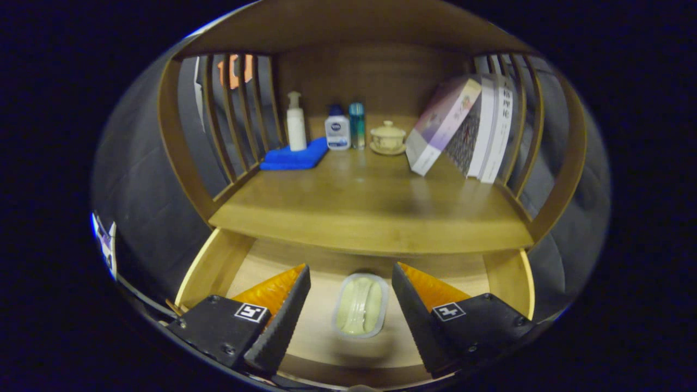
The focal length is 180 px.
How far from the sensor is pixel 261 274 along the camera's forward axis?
25.9 centimetres

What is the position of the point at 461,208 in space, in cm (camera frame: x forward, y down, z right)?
(22.6, 1.8, 16.2)

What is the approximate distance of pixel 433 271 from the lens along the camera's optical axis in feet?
0.804

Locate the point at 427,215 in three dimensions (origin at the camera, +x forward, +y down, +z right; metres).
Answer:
(0.222, 0.026, 0.101)

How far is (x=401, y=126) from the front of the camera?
40.1 centimetres

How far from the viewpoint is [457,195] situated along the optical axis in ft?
0.827

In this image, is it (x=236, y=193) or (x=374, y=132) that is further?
(x=374, y=132)

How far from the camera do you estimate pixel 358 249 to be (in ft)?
0.610

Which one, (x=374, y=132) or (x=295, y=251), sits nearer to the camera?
(x=295, y=251)

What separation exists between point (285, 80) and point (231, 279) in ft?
1.803

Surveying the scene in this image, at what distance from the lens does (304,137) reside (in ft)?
1.375

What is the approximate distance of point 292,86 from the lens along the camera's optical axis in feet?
1.149

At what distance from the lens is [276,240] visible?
202mm

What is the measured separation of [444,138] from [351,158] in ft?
0.694

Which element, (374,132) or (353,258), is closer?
(353,258)

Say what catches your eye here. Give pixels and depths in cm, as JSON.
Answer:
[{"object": "pulled-out light wooden drawer", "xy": [214, 267], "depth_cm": 20.0}, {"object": "small tray", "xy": [361, 305], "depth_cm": 19.8}]

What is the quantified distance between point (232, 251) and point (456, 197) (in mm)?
406

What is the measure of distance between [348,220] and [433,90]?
40.3 centimetres
